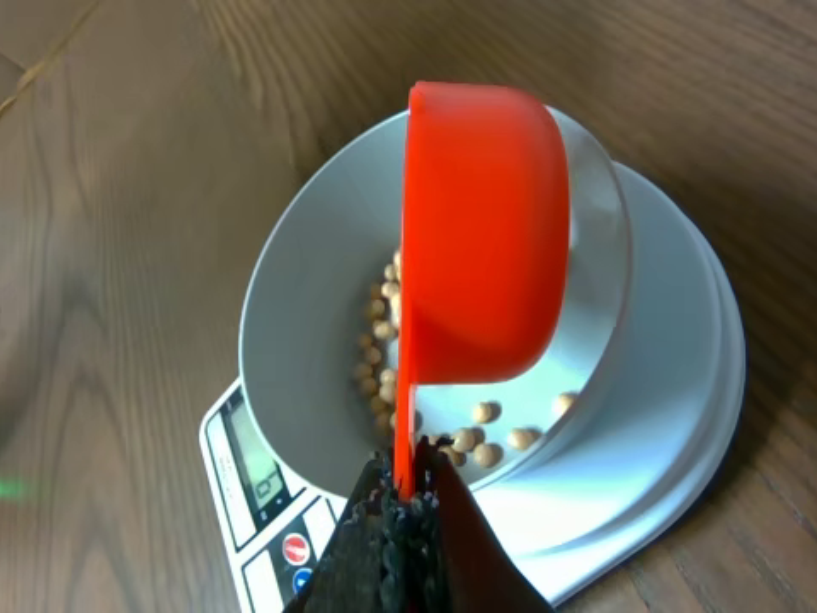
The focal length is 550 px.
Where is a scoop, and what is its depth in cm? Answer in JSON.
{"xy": [487, 162], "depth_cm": 9.8}
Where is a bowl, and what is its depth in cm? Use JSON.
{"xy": [332, 244], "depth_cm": 19.5}
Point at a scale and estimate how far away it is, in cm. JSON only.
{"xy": [574, 511], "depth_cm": 14.9}
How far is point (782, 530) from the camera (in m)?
0.15
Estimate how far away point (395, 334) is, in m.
0.19
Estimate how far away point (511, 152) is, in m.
0.10
